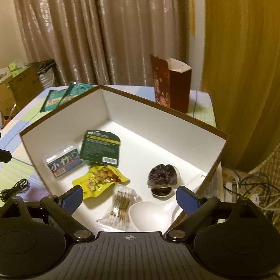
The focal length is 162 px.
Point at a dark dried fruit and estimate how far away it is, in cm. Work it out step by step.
Pixel: (162, 177)
Edges: (147, 180), (180, 180)
Size in the image = 180 - 147 = 33 px
True size: about 6.1 cm
Depth = focal length * true size / size in the image = 162 * 6.1 / 33 = 29.9 cm
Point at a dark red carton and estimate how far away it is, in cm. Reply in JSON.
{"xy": [170, 84], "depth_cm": 38.2}
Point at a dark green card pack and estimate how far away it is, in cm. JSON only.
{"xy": [100, 148], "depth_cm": 36.4}
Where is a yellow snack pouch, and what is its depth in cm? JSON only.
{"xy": [100, 179], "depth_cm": 31.2}
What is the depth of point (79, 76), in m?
1.504
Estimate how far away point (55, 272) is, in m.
0.034
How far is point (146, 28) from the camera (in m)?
1.051
